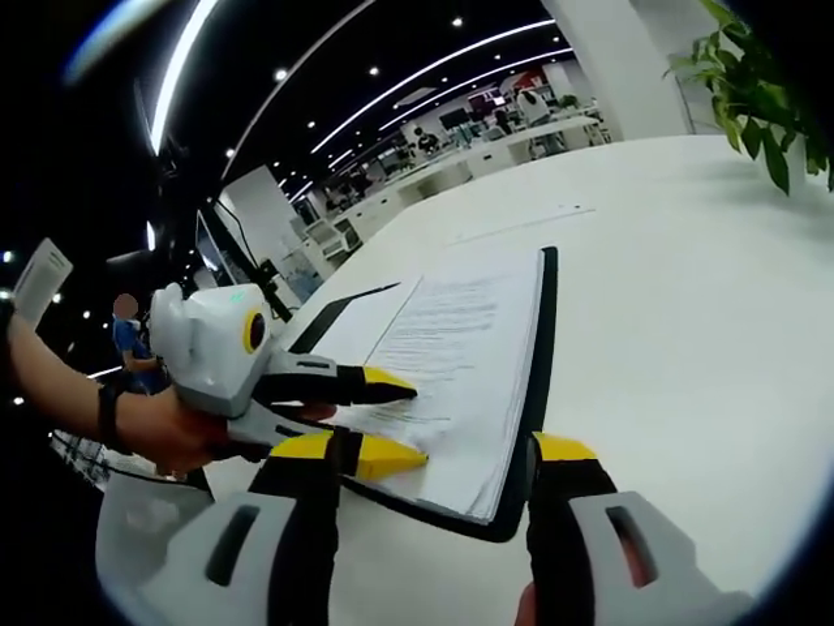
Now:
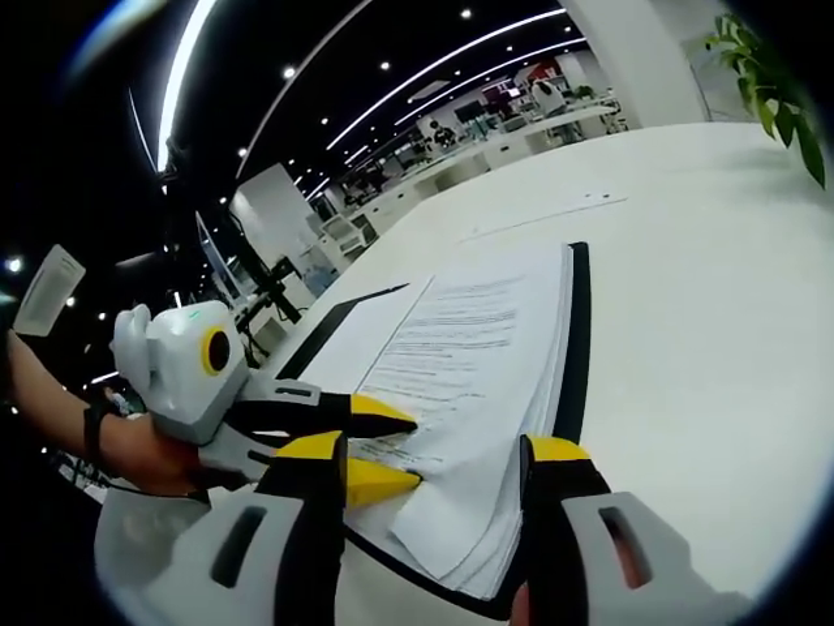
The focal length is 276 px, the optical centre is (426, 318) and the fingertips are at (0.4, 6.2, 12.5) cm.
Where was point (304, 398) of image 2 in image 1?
[323, 370]
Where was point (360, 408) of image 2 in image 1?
[372, 378]
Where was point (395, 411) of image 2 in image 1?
[400, 380]
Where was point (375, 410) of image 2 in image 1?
[384, 379]
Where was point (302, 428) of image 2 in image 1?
[320, 397]
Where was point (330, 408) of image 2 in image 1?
[346, 378]
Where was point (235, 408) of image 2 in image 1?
[261, 382]
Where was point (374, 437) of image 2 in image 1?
[381, 403]
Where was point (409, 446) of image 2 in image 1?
[413, 409]
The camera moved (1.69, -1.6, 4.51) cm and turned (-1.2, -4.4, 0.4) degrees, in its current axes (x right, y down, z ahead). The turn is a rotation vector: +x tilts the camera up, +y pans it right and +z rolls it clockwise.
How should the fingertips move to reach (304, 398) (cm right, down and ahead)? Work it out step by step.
In image 1: (323, 370)
Lens distortion: too large to triangulate
Depth ≈ 17.3 cm
Right of the camera ≈ -8.5 cm
Down from the camera ≈ 5.5 cm
Offset = (right, down, depth) - fingertips = (-8.5, 5.5, 17.3) - (0.4, 6.2, 12.5) = (-8.9, -0.7, 4.8) cm
Between the fingers? no
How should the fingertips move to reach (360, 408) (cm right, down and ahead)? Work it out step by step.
In image 1: (372, 378)
Lens distortion: too large to triangulate
Depth ≈ 17.8 cm
Right of the camera ≈ -4.6 cm
Down from the camera ≈ 6.2 cm
Offset = (right, down, depth) - fingertips = (-4.6, 6.2, 17.8) - (0.4, 6.2, 12.5) = (-5.0, 0.0, 5.3) cm
Between the fingers? no
